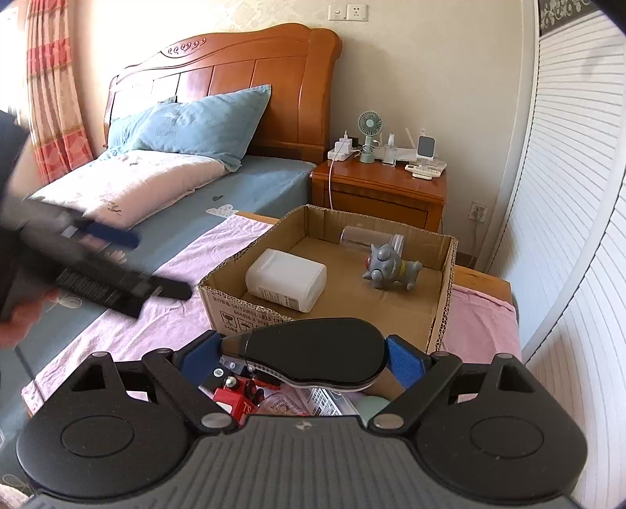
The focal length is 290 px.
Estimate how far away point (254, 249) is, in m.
0.385
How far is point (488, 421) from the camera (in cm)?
4.9
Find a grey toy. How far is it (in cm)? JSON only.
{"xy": [385, 267], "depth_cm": 36.3}
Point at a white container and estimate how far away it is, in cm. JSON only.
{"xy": [288, 280], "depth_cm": 34.1}
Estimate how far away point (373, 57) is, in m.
0.982
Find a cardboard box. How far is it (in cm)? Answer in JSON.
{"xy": [309, 232], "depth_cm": 50.2}
